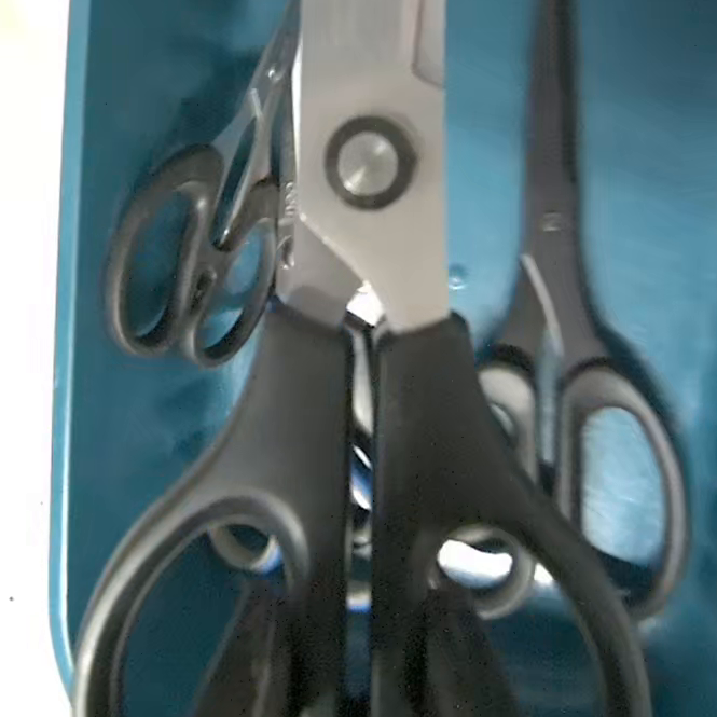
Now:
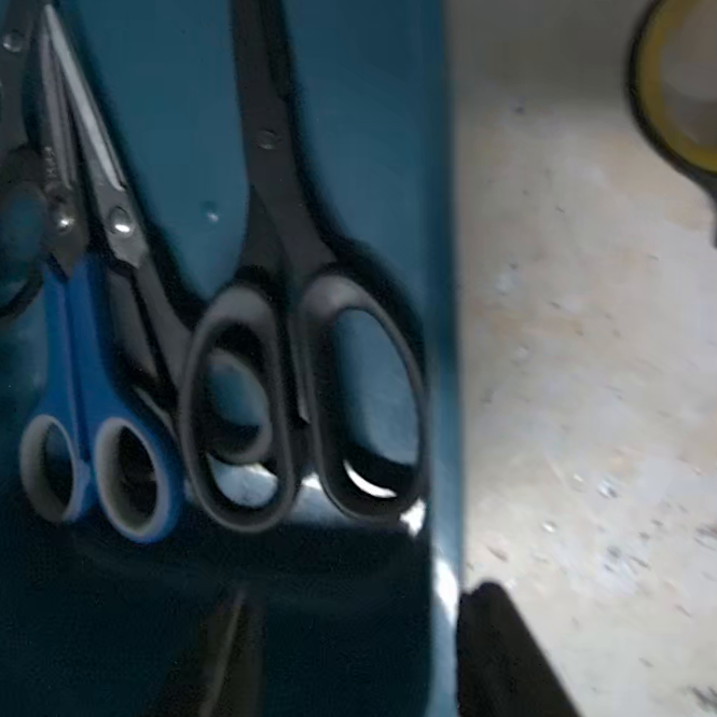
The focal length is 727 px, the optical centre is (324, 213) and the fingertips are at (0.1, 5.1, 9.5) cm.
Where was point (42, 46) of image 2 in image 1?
[294, 78]
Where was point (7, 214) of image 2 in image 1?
[241, 249]
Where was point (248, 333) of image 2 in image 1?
[501, 414]
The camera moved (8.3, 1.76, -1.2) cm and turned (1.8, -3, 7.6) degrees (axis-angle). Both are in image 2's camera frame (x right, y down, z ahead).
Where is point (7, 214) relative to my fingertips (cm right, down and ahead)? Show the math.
Match in image 1: (241, 249)
Lens distortion: small
With the camera's turn undone = (241, 249) rotated by (-1.8, 3, -7.6) degrees = (286, 280)
Parallax in x = 286 - 7 = 279 px
Pixels from centre = 286 - 324 = -38 px
Depth = (focal length * move right - pixels from centre * move ahead) / parallax = (727 * 8.3 - (-38) * (-1.2)) / 279 = (6034.1 - 45.6) / 279 = 5988.5 / 279 = 21.5 cm
Right of the camera = (x - centre x) * depth / focal length = (7 - 324) * 21.5 / 727 = -9.4 cm
Down from the camera = (y - centre y) * depth / focal length = (214 - 213) * 21.5 / 727 = 0.0 cm
From the fingertips = (right, down, depth) - fingertips = (-9.4, 0.0, 21.5) - (0.1, 5.1, 9.5) = (-9.5, -5.1, 12.0) cm
Would closing now pinch that exact spot? no
